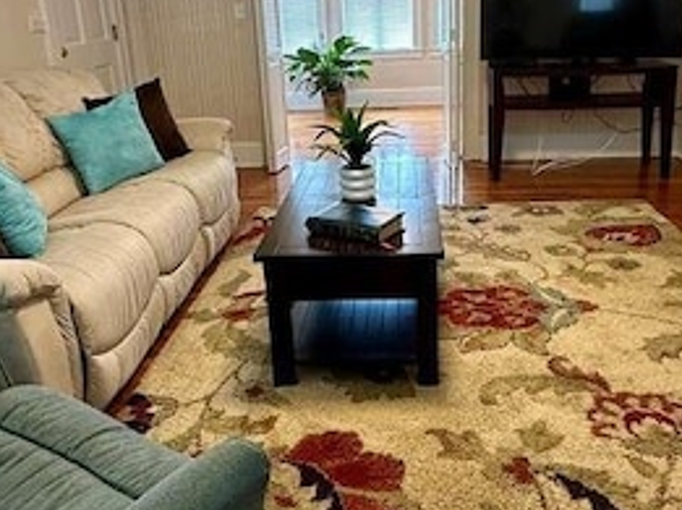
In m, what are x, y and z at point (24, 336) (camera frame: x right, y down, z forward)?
(-0.80, 0.19, 1.80)

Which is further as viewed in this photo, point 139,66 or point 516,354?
point 139,66

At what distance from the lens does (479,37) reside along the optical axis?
4602 mm

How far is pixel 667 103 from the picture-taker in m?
4.26

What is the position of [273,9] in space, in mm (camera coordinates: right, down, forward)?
(-485, -1820, 4884)

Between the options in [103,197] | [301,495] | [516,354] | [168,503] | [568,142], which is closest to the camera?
[168,503]

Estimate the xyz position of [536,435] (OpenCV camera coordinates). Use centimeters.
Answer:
(56, 50, 199)

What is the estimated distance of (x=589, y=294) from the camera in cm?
281

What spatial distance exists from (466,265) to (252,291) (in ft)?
3.20

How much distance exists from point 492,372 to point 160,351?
3.92ft

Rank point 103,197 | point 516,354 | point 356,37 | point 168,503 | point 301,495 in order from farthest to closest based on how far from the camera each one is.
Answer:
point 356,37, point 103,197, point 516,354, point 301,495, point 168,503

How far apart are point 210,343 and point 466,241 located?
1443 mm

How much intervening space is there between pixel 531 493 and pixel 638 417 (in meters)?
0.50

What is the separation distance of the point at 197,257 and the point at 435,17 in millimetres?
5509

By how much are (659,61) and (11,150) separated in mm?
3868

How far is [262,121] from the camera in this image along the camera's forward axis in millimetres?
5084

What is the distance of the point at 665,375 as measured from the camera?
2237 millimetres

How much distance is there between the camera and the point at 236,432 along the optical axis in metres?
2.09

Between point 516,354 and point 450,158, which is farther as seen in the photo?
point 450,158

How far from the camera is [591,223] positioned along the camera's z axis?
11.8 ft

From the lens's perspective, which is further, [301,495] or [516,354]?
[516,354]

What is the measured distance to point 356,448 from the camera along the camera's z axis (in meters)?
1.98

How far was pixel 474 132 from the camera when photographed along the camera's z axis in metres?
4.97
